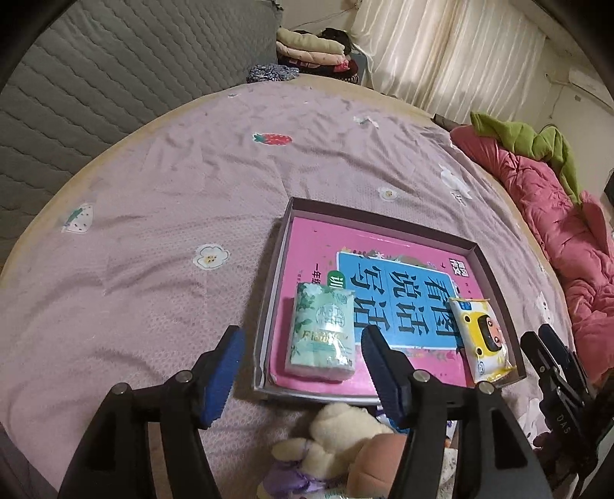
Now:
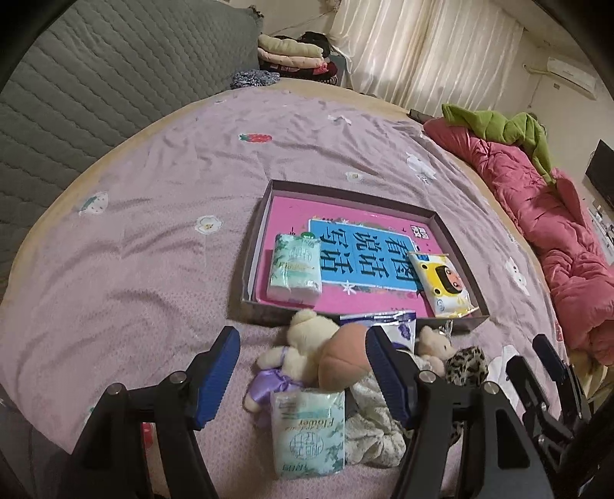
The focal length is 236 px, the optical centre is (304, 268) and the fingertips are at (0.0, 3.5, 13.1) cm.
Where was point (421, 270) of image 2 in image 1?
[463, 323]
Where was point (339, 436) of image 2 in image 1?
out of view
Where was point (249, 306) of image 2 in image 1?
[264, 394]
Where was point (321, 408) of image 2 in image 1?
out of view
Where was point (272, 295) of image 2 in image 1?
[292, 370]
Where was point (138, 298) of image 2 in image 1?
[123, 357]
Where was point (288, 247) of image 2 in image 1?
[315, 305]
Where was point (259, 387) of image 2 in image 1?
[274, 481]
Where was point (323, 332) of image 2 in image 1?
[356, 431]
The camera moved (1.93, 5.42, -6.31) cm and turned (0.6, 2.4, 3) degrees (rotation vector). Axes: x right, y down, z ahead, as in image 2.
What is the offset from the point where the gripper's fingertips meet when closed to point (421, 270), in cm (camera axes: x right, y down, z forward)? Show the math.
Match in image 1: (463, 323)
Lens distortion: too large to triangulate
Depth: about 29.2 cm
Right of the camera: about 15.8 cm
Down from the camera: about 0.2 cm
Offset = (right, down, depth) - fingertips = (15.8, 0.2, 29.2) - (0.0, 3.5, 13.1) = (15.8, -3.3, 16.1) cm
Would the fingertips close on that exact spot? no
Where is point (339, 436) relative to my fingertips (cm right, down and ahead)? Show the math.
Match in image 1: out of view, so can't triangulate
Depth: about 14.6 cm
Right of the camera: about 2.6 cm
Down from the camera: about 12.9 cm
Offset = (right, down, depth) - fingertips = (2.6, 12.9, 14.6) - (0.0, 3.5, 13.1) = (2.6, 9.4, 1.5) cm
Would the fingertips close on that exact spot? no
